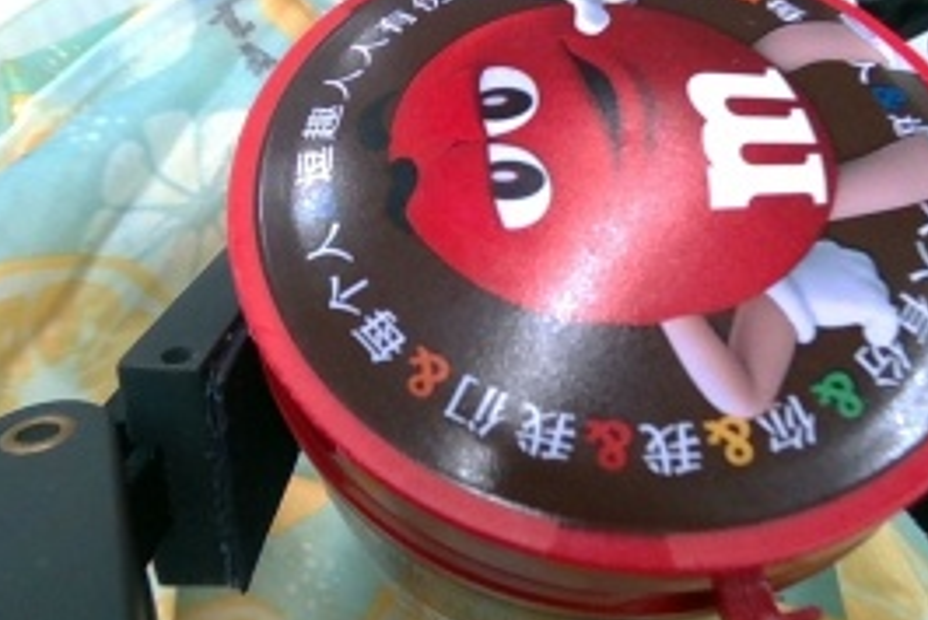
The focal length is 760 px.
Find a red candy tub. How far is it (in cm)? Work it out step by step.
Position in the image: (632, 257)
Edge pixels: (342, 5), (867, 531)
Apparent span = √((867 − 342)² + (531 − 5)²) = 743 px
Actual span ≈ 6.3 cm
Distance from the camera = focal length × actual span / apparent span = 760 × 6.3 / 743 = 6.4 cm
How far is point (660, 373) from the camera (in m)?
0.054
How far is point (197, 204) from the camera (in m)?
0.141
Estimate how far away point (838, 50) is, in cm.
7.0
